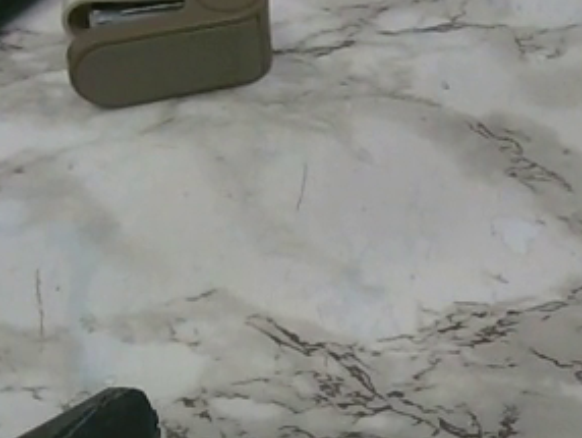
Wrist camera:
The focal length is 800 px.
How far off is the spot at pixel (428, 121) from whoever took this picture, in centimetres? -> 27.1 cm
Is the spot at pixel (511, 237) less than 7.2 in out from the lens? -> no
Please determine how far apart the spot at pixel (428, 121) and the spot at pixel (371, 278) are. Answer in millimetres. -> 67 mm
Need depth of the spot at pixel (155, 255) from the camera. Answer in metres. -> 0.240 m
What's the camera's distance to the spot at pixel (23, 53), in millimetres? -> 291 mm
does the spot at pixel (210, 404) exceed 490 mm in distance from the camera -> no
